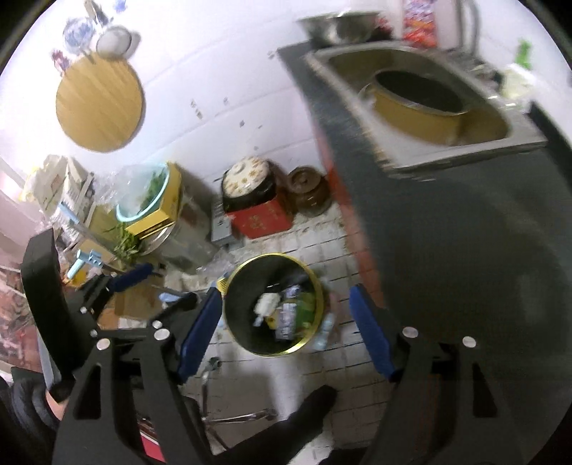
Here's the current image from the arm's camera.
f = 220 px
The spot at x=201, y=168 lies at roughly 100.4 cm from the camera.
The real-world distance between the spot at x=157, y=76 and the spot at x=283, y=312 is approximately 93.5 cm.
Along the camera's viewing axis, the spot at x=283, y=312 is 60.7 cm out.
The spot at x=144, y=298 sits 108.8 cm from the camera.
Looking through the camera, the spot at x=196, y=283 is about 114.0 cm away.
